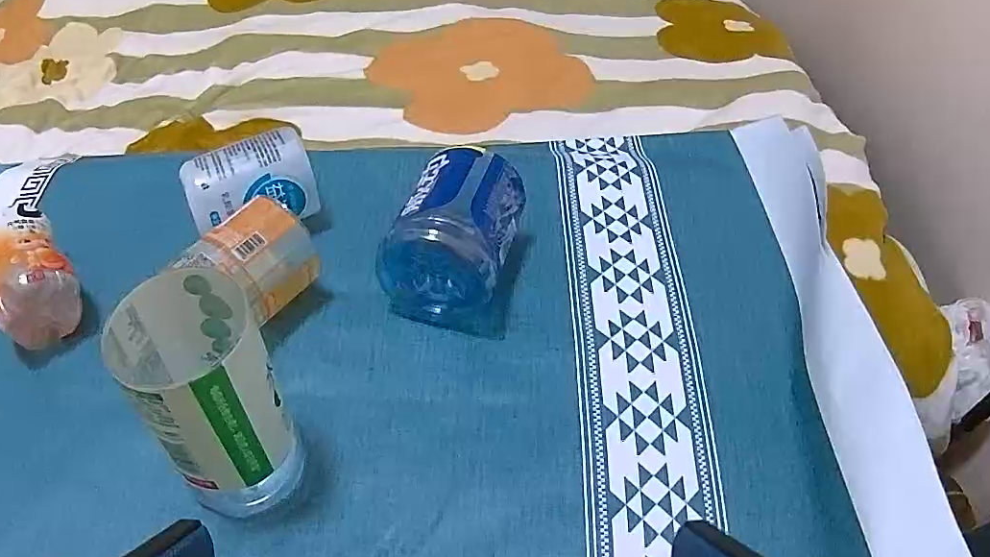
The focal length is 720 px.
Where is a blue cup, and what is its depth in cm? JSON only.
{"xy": [454, 233], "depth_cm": 34.9}
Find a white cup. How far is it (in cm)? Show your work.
Position in the image: (249, 176)
Opposite edges: (189, 207), (311, 167)
Apparent size = sqrt((311 - 189)**2 + (207 - 167)**2) = 128 px
True size ~ 7.5 cm
Distance from the camera = focal length * true size / apparent size = 720 * 7.5 / 128 = 42.2 cm
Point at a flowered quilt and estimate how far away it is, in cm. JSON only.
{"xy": [426, 36], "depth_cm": 92.0}
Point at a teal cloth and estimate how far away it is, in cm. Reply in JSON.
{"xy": [426, 496], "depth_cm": 33.0}
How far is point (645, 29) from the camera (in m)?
0.932
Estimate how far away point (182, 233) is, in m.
0.443
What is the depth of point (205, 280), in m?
0.277
